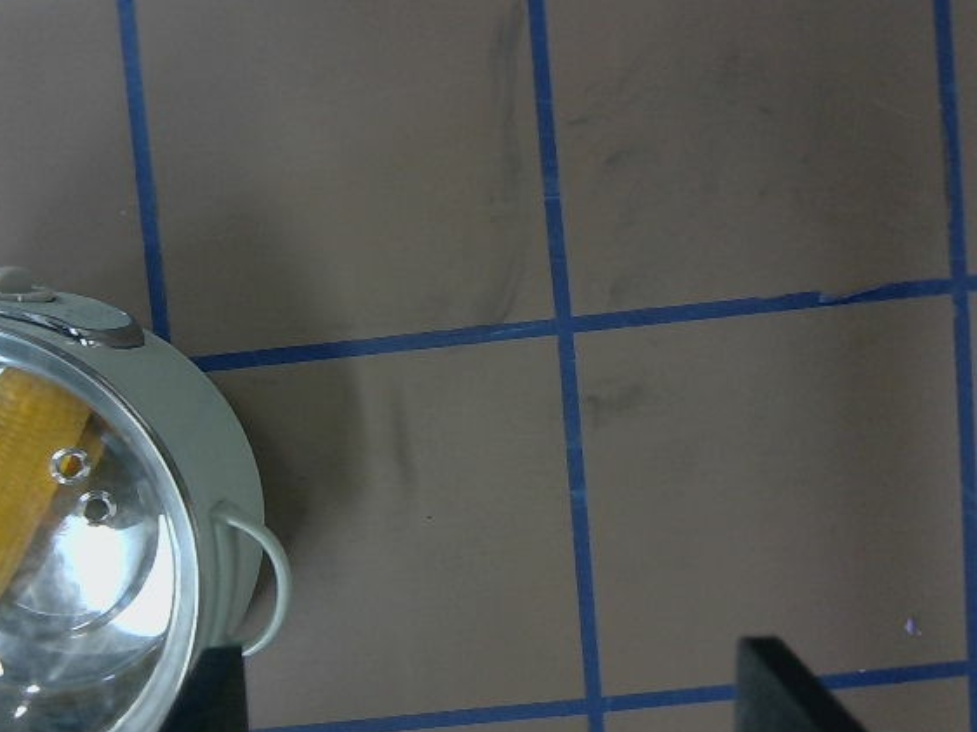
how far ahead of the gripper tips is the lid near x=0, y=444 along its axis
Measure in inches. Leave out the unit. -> 9.5
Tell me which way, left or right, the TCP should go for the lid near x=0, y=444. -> left
